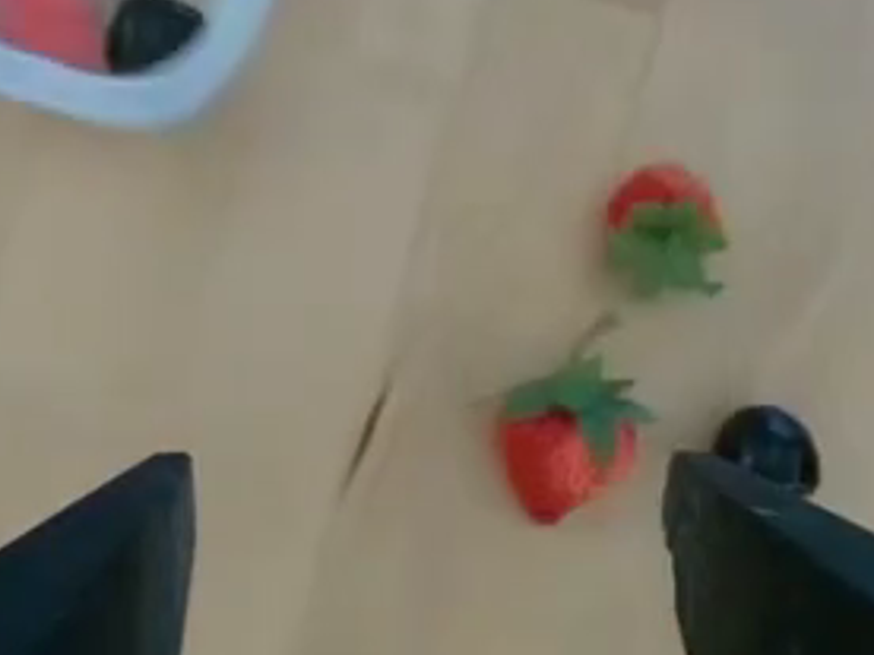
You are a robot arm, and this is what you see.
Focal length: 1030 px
Q: Which half of the picture would contain the dark berry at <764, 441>, right or left, after a flip that keeps the left and right edges where they are?
A: Right
Q: Compared with the spot now at the image centre, does the red strawberry at <666, 232> slip out of the picture earlier or later when the camera turns left?
A: Earlier
Q: In a horizontally flipped, selfie-style version of this photo, is the dark berry on the right or left?
A: Left
Q: Should the camera pan right to bring the red strawberry at <666, 232> to the centre of the shot?
A: Yes
